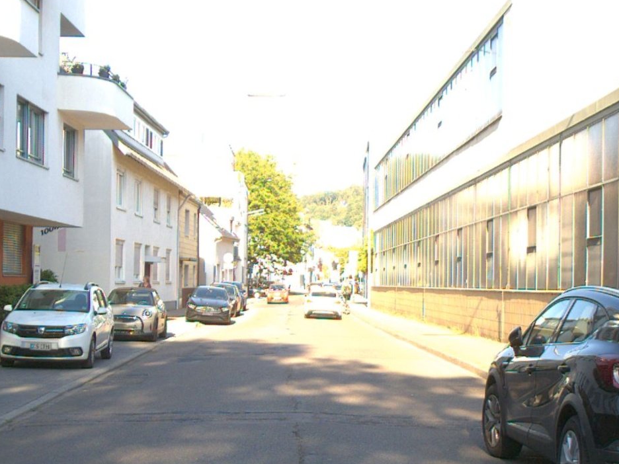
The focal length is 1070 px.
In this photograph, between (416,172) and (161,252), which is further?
(161,252)

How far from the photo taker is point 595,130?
2043 cm

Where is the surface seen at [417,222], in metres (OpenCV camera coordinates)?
(4.63, -0.38, 45.77)

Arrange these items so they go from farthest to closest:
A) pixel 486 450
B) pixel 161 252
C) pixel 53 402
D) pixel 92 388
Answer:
pixel 161 252
pixel 92 388
pixel 53 402
pixel 486 450

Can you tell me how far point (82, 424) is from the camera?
39.7 ft

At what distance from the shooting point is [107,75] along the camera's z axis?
32856mm

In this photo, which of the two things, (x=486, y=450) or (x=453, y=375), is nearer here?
(x=486, y=450)

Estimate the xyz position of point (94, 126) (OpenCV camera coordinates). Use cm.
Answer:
(-700, -328, 3495)

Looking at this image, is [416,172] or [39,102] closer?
[39,102]

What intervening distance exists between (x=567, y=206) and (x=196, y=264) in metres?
44.5

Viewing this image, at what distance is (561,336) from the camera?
8.62m

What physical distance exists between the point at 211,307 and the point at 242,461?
32767 mm

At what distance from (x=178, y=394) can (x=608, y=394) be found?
9.18 meters

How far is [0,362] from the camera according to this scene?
20.2 metres

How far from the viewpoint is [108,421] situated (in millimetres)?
12182

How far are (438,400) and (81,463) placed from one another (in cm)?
695

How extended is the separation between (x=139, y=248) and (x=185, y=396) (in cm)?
3220

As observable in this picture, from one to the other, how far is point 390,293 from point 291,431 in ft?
147

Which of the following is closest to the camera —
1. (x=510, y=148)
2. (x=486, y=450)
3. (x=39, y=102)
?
(x=486, y=450)

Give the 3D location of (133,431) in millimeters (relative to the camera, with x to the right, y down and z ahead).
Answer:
(-1877, 2031, 11288)

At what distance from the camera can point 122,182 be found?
43.0 metres

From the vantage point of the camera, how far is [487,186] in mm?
30738

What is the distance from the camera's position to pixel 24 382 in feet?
56.0
